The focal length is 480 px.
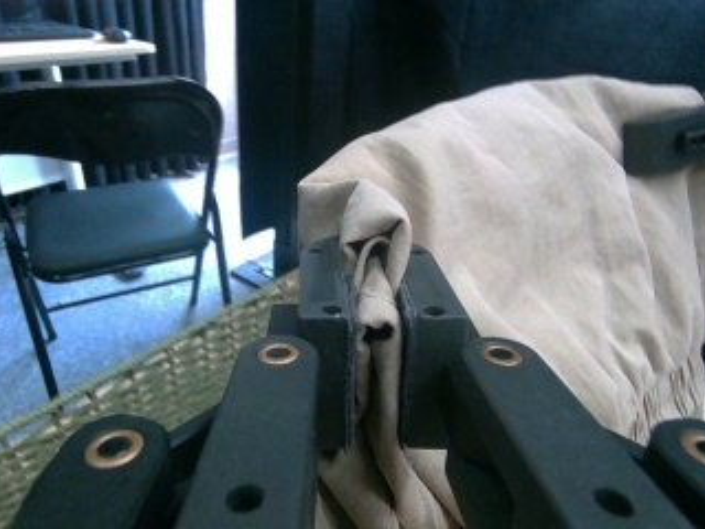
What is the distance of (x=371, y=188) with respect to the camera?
4.43 inches

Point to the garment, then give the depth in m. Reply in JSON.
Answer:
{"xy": [512, 208], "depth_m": 0.178}

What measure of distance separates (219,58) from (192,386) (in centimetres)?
221.8

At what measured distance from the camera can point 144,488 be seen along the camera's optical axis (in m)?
0.05

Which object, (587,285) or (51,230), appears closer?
(587,285)

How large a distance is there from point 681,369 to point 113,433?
0.24 meters

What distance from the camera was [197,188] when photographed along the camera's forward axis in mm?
2286

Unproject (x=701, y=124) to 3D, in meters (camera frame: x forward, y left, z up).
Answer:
(0.210, -0.146, 0.059)

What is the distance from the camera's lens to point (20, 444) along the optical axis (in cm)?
25.1

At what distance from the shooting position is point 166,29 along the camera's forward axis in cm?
196.0

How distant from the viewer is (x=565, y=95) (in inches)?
8.18

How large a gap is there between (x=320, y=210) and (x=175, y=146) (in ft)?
2.81

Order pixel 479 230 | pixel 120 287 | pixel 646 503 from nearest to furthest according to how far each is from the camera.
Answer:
pixel 646 503 → pixel 479 230 → pixel 120 287

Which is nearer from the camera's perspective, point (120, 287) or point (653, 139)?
point (653, 139)

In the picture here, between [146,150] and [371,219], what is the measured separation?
881 millimetres

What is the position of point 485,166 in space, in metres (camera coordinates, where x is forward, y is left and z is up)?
(0.173, -0.047, 0.035)

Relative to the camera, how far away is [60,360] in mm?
1254

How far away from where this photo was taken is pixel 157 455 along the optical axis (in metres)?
0.06
